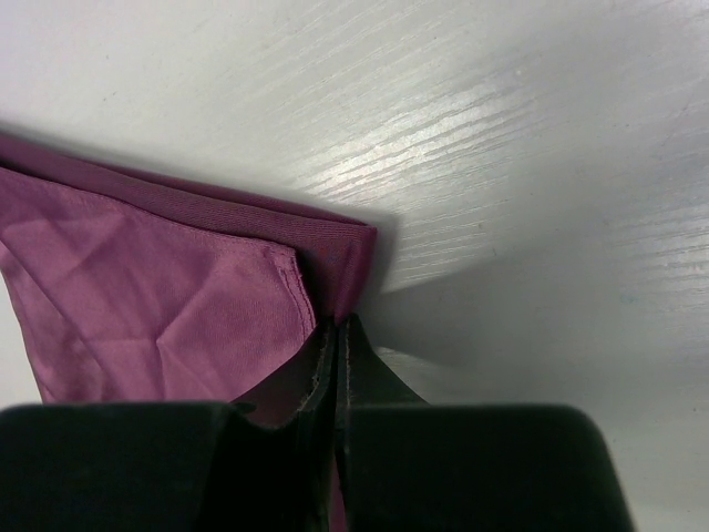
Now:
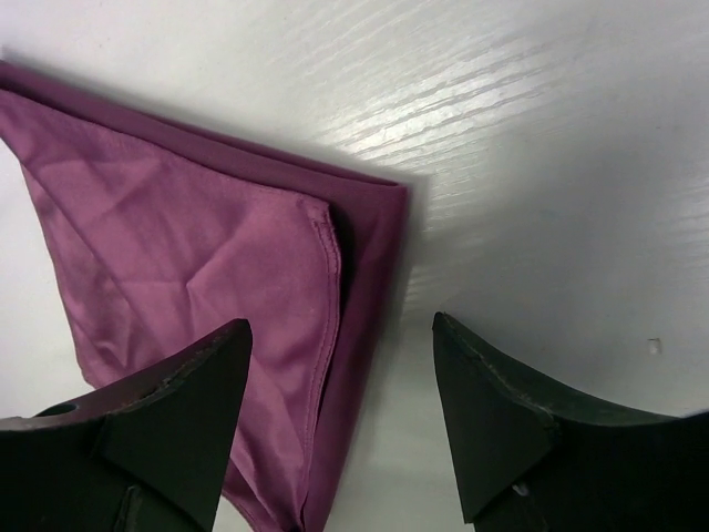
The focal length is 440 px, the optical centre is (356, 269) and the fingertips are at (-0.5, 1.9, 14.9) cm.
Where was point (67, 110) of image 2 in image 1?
[26, 171]
